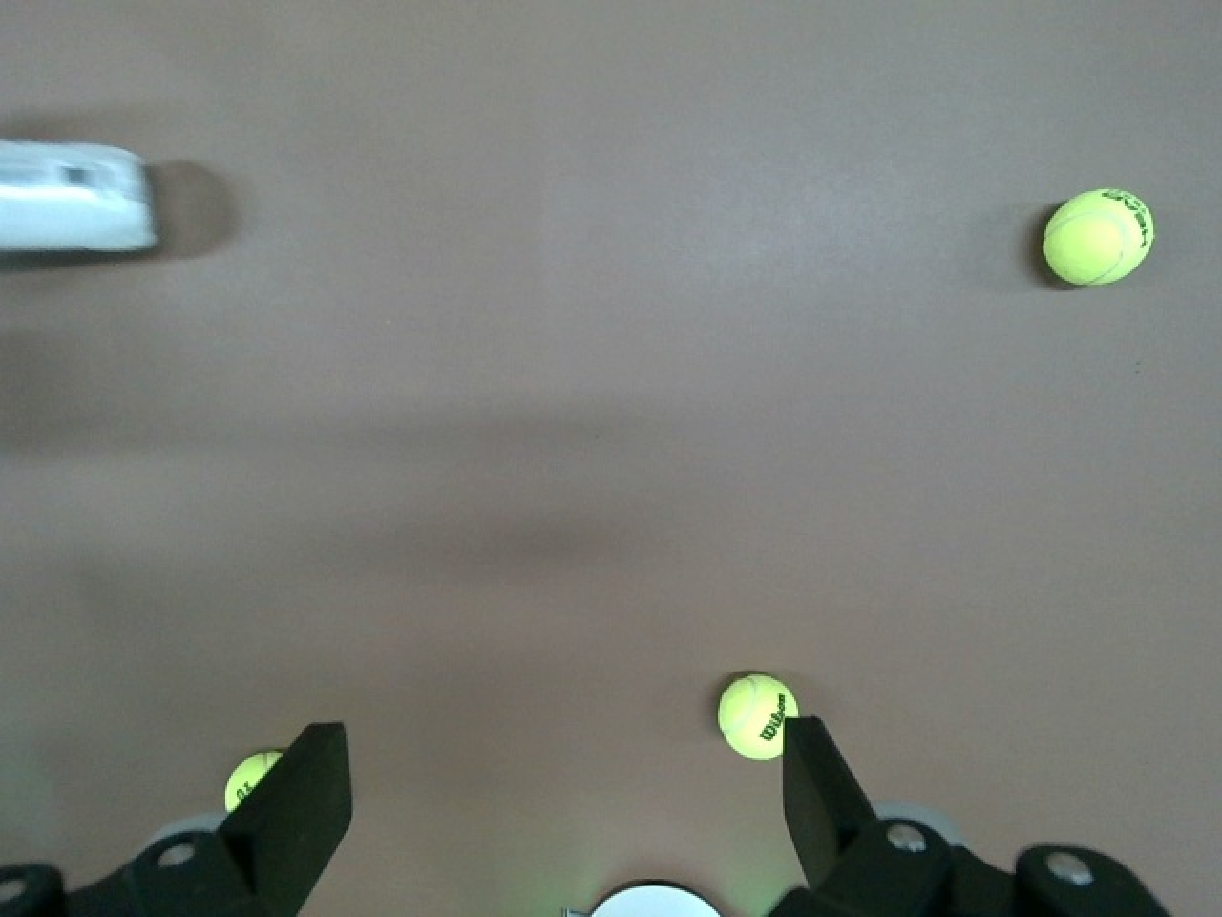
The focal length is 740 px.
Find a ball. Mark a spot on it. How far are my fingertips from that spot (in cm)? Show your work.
Where the fingertips would meet: pixel (566, 730), depth ≈ 16.4 cm
Ball: pixel (1100, 234), depth ≈ 51.0 cm
Ahead = object depth - fingertip depth = 51.0 - 16.4 = 34.6 cm
Right of the fingertips ≈ 34.9 cm
Down from the fingertips ≈ -21.8 cm
Distance = √(ahead² + right² + down²) = √(34.6² + 34.9² + (-21.8)²) = 53.8 cm
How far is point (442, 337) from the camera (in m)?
0.619
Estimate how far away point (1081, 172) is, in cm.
55.3
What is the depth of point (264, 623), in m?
0.690
